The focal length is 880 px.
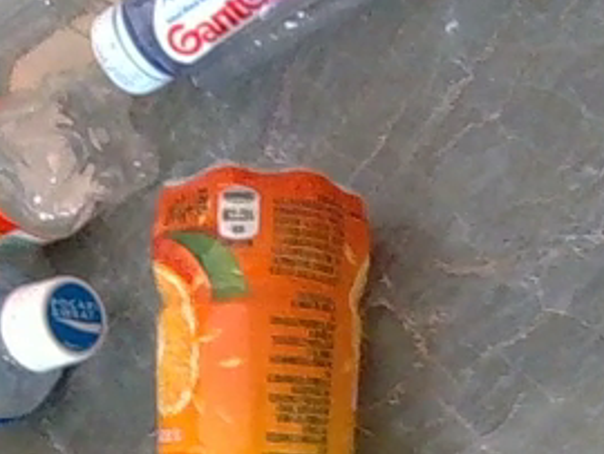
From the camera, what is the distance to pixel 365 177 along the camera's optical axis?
0.949 ft

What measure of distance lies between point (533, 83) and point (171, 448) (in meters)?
0.148

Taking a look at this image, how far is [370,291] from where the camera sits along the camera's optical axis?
27.7cm

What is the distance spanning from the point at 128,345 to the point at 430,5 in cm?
16.6

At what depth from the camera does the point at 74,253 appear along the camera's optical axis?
367 millimetres

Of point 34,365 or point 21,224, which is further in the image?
point 21,224

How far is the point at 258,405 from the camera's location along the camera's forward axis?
0.740 feet

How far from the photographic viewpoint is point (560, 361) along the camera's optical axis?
235 mm

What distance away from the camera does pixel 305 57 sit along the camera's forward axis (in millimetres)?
318

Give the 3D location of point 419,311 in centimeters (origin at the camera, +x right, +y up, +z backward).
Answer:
(3.6, -2.6, -26.5)

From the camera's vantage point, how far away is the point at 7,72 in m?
0.361

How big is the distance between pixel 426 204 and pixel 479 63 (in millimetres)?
47

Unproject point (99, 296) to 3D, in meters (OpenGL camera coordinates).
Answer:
(-0.080, -0.028, -0.351)

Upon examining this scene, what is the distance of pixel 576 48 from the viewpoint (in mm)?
256

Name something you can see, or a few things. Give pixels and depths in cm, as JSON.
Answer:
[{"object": "orange-labelled plastic bottle", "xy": [256, 423], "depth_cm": 22.5}]

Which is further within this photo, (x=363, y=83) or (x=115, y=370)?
(x=115, y=370)

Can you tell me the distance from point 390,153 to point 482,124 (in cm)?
3.2
